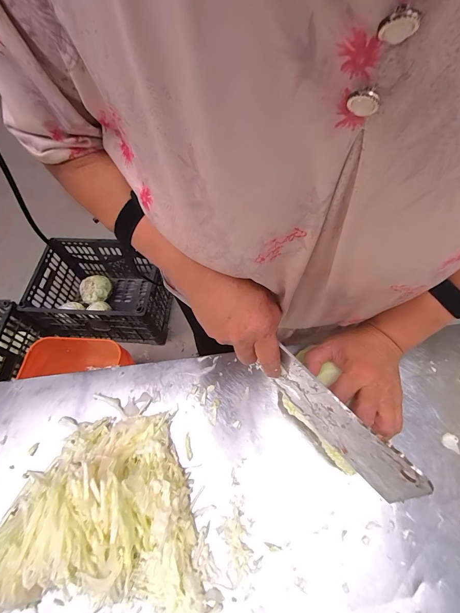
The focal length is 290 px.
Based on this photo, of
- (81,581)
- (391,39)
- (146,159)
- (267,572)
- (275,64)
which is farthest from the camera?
(267,572)

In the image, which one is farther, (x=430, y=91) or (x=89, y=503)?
(x=89, y=503)

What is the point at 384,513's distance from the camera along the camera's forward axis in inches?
12.95

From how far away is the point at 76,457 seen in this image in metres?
0.346

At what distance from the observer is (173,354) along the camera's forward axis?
1236 mm

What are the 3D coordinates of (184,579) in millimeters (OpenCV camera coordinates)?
(-45, 271, 294)

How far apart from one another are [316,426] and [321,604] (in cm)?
16.9

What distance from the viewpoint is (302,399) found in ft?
1.023

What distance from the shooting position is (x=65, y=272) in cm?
128.1

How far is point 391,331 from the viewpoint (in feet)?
1.105

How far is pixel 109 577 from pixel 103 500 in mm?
67

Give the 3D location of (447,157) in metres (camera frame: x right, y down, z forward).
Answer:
(0.110, -0.075, 0.148)

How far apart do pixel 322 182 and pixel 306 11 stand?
0.256 ft

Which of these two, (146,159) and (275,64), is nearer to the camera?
(275,64)

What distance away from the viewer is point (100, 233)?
46.26 inches

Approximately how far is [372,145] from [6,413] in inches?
19.81

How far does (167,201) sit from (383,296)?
0.192 m

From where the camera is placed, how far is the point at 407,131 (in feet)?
0.467

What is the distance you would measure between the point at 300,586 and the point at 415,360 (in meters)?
0.297

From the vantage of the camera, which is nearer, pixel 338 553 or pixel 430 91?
pixel 430 91

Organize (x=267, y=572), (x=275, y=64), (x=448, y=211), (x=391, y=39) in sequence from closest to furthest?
(x=391, y=39)
(x=275, y=64)
(x=448, y=211)
(x=267, y=572)

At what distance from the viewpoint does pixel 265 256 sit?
0.222 metres

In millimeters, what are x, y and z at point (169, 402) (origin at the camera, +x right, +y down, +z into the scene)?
(-81, 127, 391)
